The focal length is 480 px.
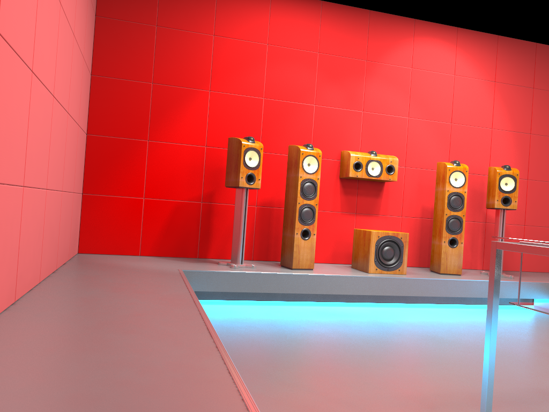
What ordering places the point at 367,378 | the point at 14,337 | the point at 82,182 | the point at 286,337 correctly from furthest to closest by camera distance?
the point at 82,182
the point at 286,337
the point at 367,378
the point at 14,337

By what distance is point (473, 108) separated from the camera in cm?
498

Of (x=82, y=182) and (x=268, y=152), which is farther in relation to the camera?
(x=268, y=152)

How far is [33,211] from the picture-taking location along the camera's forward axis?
2.27 m

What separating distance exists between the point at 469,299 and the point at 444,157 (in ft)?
4.81

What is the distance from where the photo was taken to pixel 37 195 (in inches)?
91.4

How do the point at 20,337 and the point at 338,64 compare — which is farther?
the point at 338,64

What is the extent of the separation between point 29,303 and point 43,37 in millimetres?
1213

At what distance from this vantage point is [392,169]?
450 cm

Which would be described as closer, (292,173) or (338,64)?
(292,173)

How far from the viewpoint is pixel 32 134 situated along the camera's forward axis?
84.6 inches

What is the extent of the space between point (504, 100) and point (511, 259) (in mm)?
1710

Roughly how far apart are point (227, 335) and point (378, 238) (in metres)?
1.82

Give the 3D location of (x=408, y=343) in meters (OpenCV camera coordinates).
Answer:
(0.79, 0.81, 2.81)

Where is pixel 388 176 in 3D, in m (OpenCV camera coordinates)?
(1.07, -0.27, 4.47)

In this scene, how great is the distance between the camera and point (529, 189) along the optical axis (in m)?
5.18

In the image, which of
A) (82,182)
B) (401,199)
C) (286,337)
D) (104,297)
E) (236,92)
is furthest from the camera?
(401,199)

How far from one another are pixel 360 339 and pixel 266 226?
1.80 meters

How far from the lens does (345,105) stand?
4.60m

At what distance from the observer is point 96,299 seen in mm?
2237

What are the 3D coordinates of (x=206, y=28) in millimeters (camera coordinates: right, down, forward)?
(-605, -1580, 4241)

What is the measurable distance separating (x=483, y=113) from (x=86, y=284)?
427cm

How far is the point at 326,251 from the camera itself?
15.0ft
